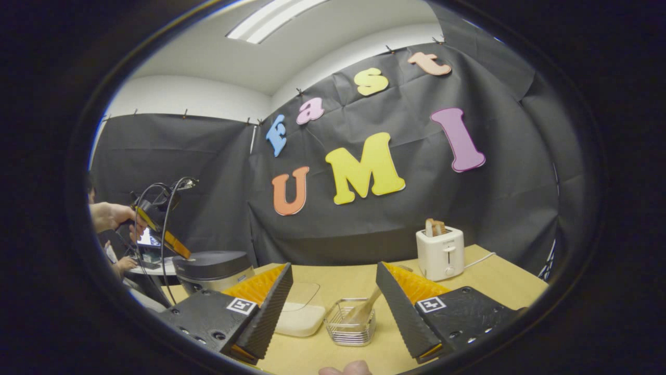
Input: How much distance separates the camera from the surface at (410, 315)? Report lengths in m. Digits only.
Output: 0.066
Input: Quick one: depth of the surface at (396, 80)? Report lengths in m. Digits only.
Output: 0.641
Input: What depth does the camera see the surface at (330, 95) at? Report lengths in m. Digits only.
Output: 0.941
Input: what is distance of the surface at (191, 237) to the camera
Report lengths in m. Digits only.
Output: 0.896
